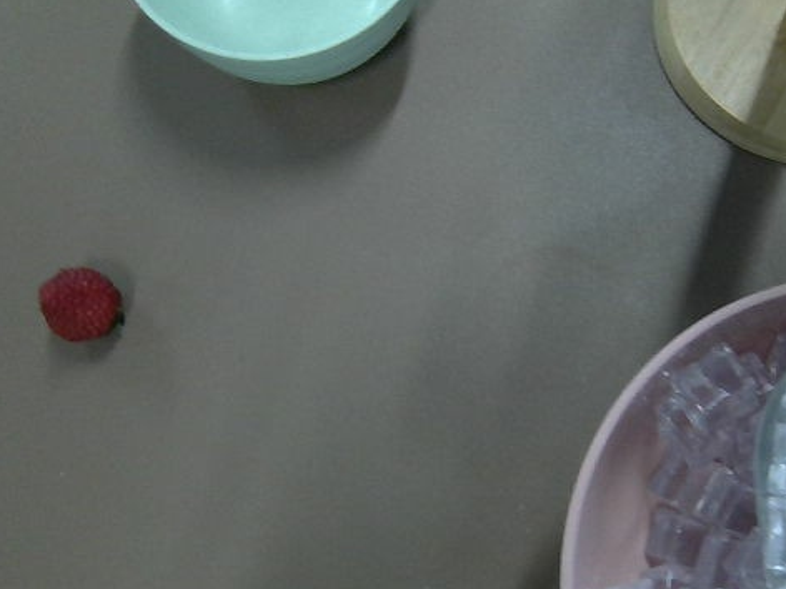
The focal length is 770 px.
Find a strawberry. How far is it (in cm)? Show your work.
Position in the image: (82, 305)
Edge pixels: (81, 267), (81, 341)
Size in pixels = 341 − 267 = 74 px
Real size ≈ 3.2 cm
Depth = focal length × real size ÷ size in pixels = 770 × 3.2 ÷ 74 = 33.3 cm
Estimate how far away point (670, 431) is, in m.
0.293
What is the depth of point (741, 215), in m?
0.355
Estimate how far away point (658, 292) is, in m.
0.349
